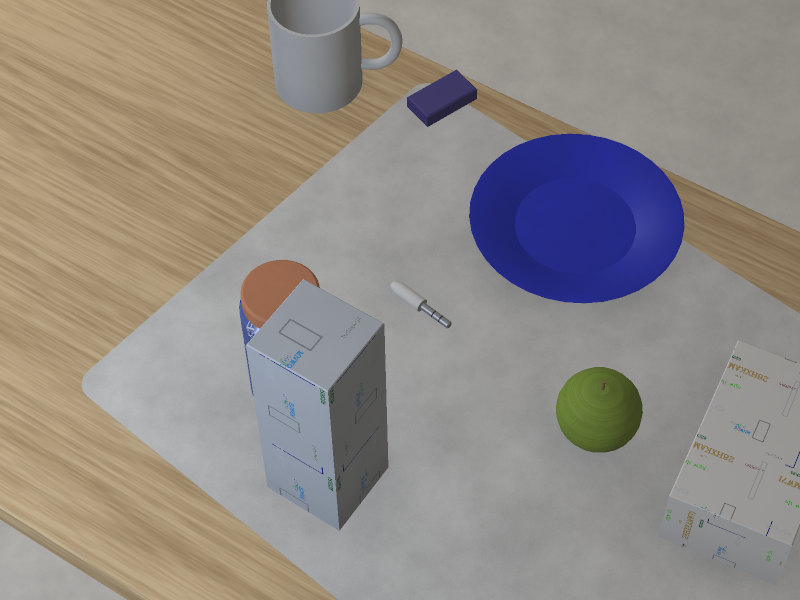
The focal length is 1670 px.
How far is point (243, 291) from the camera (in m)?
1.220
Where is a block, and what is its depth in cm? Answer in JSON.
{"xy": [442, 98], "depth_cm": 148.5}
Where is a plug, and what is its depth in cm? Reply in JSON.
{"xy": [417, 302], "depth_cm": 136.3}
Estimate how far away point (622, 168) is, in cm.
144.2
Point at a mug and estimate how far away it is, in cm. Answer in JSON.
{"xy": [325, 57], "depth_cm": 144.0}
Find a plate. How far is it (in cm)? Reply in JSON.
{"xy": [576, 218], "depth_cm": 142.1}
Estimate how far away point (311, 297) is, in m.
1.138
